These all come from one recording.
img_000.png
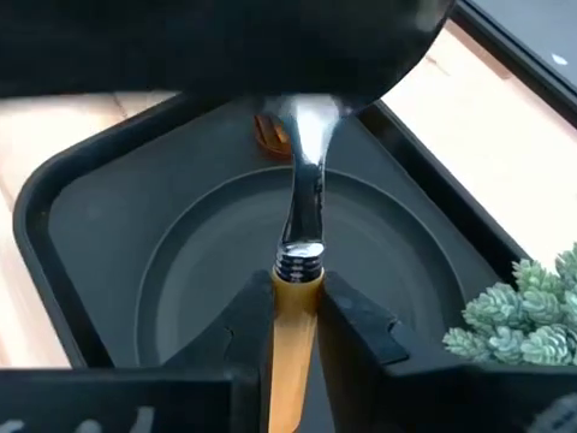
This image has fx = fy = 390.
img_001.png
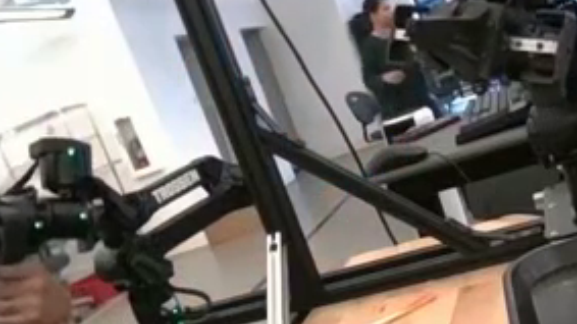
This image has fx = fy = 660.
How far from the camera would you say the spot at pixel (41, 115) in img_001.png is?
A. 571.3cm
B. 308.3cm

A

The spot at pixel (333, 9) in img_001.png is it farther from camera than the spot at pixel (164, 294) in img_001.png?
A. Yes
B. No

A

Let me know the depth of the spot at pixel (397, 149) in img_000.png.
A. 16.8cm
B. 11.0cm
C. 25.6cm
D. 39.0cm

D

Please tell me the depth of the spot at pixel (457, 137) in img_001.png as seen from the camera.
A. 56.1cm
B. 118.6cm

B

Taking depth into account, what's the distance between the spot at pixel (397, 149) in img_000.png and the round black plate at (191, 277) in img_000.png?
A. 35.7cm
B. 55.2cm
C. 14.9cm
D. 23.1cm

D

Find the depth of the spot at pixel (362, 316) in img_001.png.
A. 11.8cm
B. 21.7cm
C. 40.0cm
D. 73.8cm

D

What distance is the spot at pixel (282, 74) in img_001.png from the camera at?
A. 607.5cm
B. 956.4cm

A

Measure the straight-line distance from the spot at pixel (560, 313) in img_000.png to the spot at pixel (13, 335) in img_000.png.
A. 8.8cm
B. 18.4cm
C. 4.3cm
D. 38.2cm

D

